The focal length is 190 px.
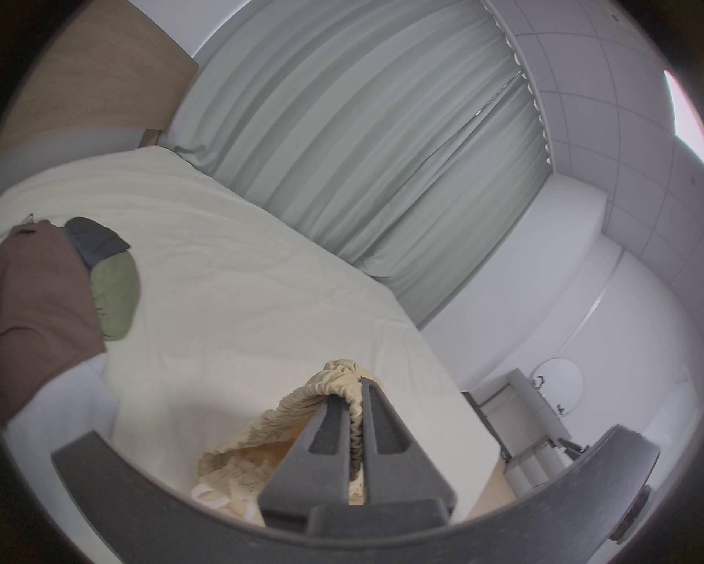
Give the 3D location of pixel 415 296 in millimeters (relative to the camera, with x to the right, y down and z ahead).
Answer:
(645, 142, 1849)

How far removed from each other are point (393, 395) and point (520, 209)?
237.3 cm

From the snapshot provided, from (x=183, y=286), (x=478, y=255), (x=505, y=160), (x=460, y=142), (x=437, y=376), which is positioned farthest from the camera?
(x=478, y=255)

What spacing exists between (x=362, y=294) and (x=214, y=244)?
770mm

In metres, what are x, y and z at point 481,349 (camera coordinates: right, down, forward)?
(1.343, 0.686, 1.678)

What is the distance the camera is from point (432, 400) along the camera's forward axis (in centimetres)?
62.8

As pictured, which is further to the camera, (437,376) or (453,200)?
(453,200)

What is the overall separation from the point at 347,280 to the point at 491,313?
64.66 inches

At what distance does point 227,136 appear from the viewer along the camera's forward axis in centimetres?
74.7

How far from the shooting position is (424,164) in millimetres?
1128

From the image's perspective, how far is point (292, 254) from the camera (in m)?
0.830

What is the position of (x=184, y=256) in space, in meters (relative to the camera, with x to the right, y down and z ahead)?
(-0.395, -0.062, 0.358)

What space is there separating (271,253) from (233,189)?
2.026 feet

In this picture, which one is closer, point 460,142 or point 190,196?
point 190,196

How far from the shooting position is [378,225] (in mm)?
1298

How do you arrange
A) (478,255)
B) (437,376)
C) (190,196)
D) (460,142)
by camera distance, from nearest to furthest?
1. (190,196)
2. (437,376)
3. (460,142)
4. (478,255)

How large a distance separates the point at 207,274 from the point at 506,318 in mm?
2334

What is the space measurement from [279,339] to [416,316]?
72.68 inches

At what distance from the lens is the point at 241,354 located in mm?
307

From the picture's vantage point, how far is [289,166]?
96.5cm

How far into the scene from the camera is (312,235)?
1238 mm

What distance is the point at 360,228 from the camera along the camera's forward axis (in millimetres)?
1315

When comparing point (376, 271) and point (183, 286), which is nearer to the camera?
point (183, 286)
